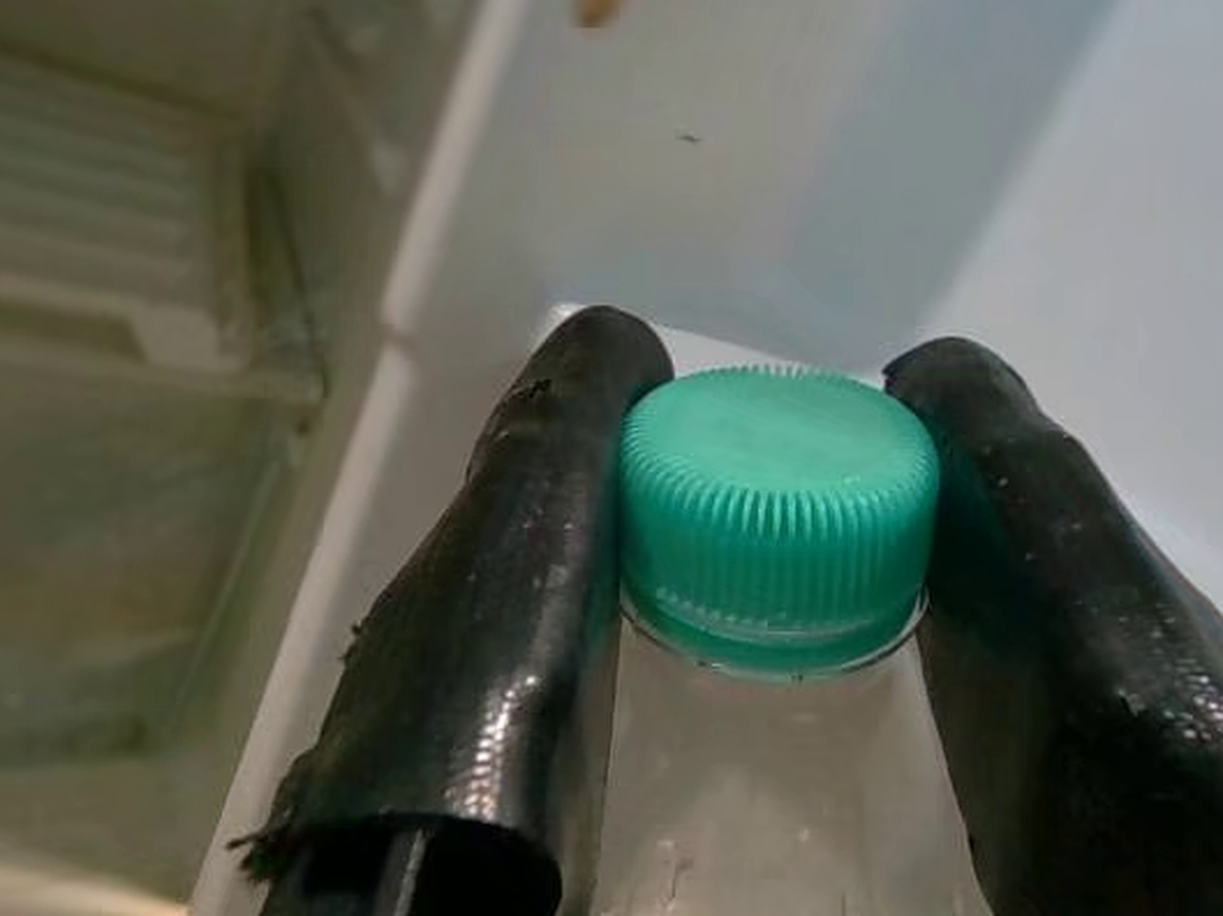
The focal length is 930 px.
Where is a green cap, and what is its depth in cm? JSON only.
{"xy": [777, 486], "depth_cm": 7.3}
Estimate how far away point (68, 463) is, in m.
0.341
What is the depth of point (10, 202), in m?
0.317
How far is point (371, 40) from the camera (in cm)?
35.6
